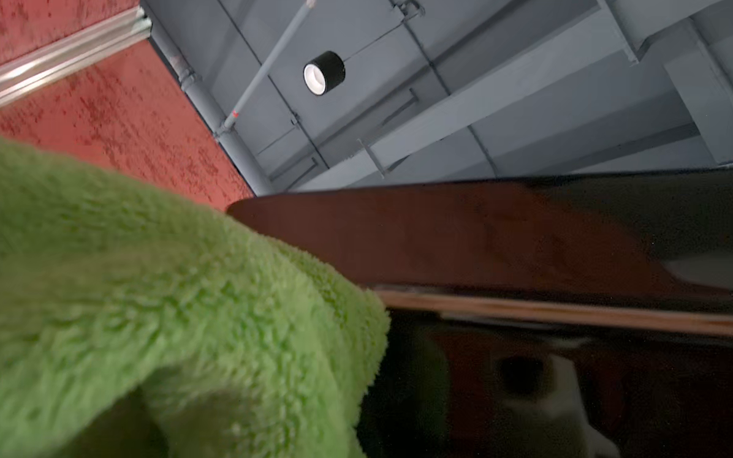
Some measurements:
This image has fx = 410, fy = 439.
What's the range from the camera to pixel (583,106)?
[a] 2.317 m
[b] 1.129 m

a

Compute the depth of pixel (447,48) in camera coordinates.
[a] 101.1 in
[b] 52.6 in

a

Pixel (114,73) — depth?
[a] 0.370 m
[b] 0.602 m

b

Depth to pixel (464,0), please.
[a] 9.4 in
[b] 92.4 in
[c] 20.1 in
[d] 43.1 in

b

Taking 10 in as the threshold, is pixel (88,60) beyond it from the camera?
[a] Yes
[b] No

a

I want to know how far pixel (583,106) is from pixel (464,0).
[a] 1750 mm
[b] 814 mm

b

